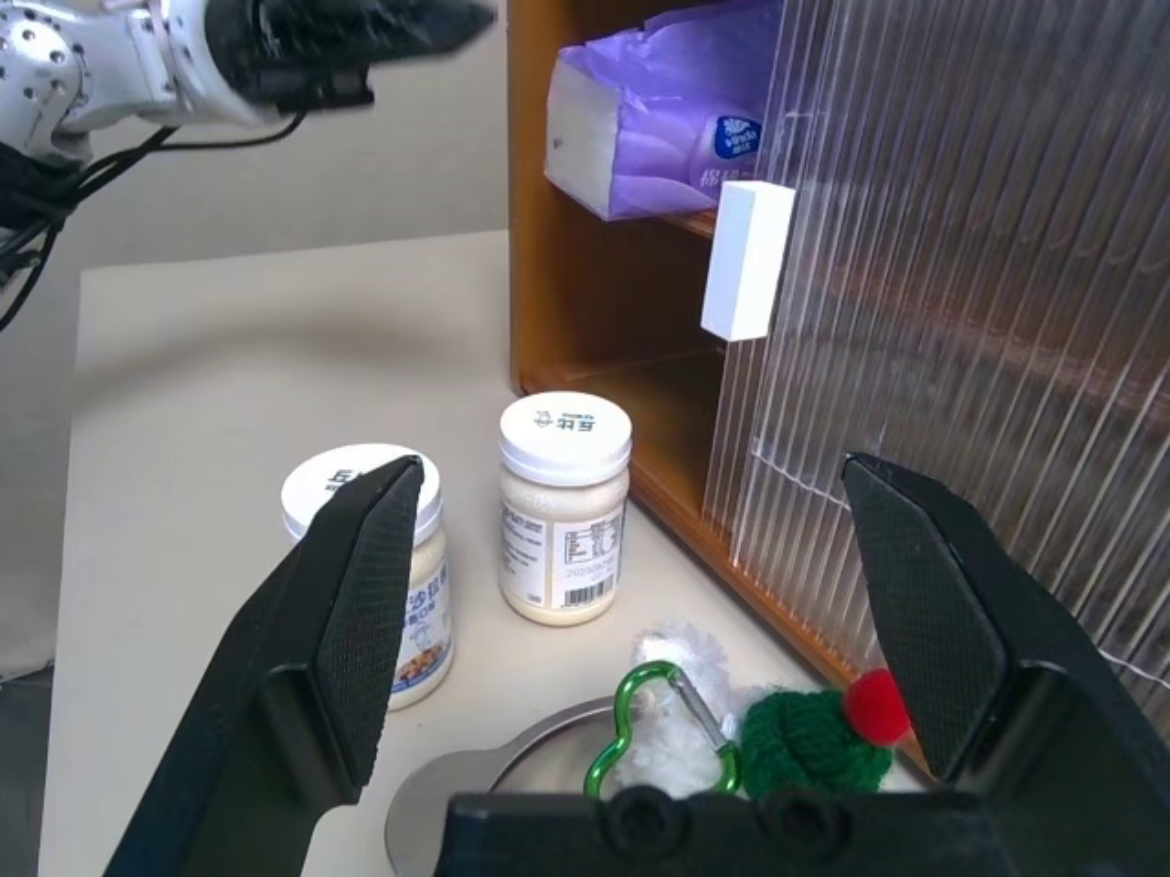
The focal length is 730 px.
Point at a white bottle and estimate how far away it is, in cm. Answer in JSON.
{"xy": [567, 446], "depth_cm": 28.6}
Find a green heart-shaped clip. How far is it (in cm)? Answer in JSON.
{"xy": [648, 671], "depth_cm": 20.7}
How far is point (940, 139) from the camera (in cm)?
20.5
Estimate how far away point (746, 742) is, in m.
0.181
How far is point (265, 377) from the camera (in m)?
0.489
